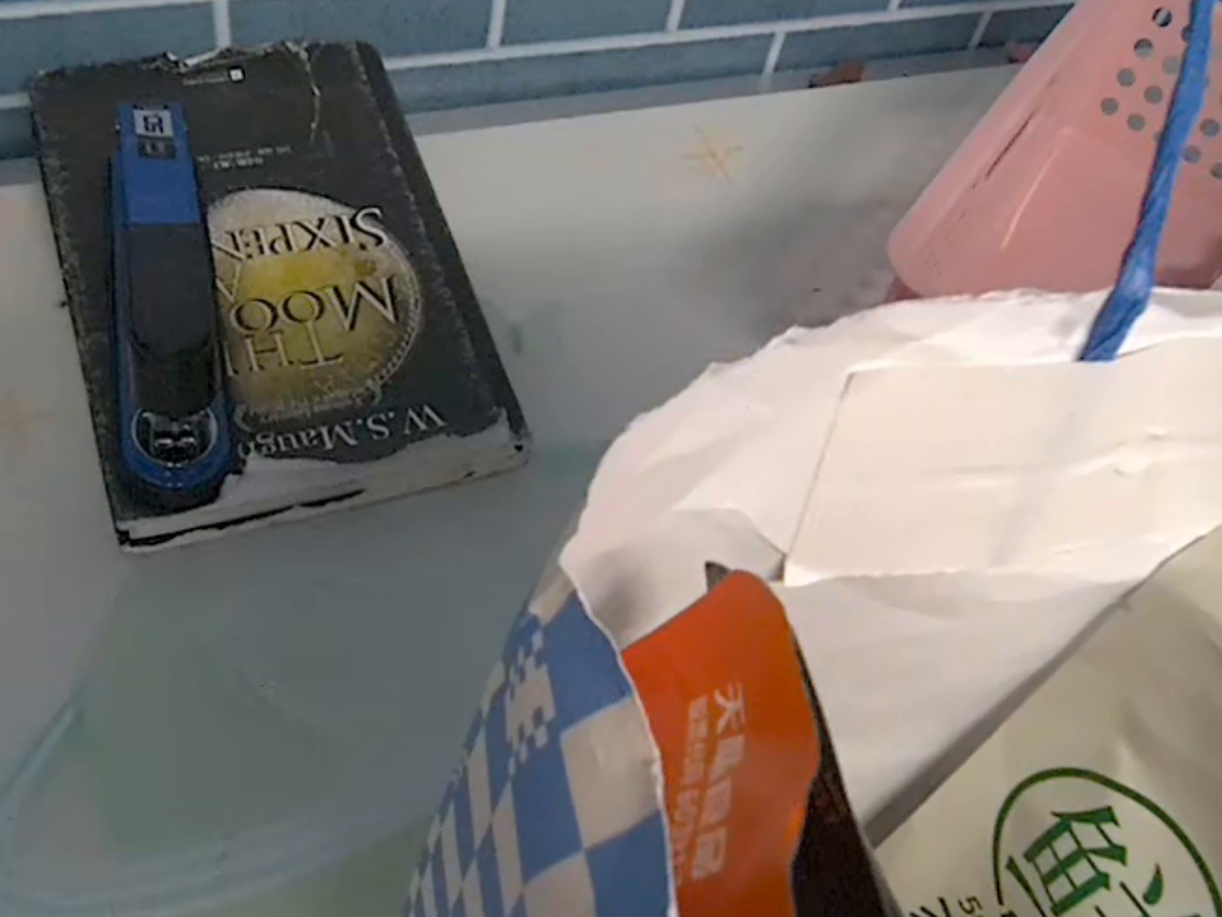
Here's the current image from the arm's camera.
If the camera pans right, does the black book leave the frame earlier or later than whatever is at the centre right now?
Earlier

Which side of the photo is the black book on, right or left?
Left

